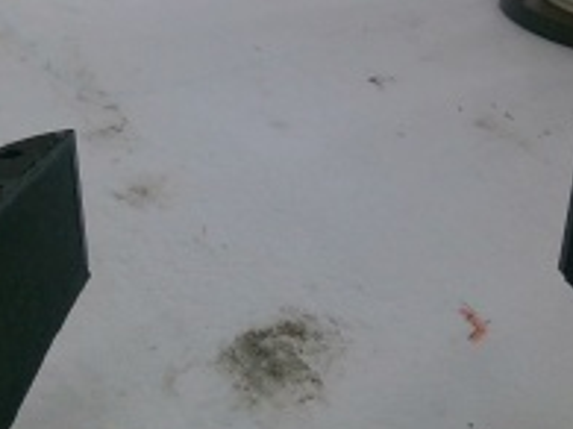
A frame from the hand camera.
Q1. Pick the farther one: the surface at (119,201) or the surface at (145,133).
A1. The surface at (145,133)

Q2. Work out whether the surface at (539,215) or the surface at (533,298) is the more distant one.
A2. The surface at (539,215)

Q3. Is the surface at (145,148) nearer than 39 centimeters to the camera or not?
A3. Yes

Q4. Work out how far the surface at (430,207) is from the camera's viewpoint.
A4. About 21.2 centimeters

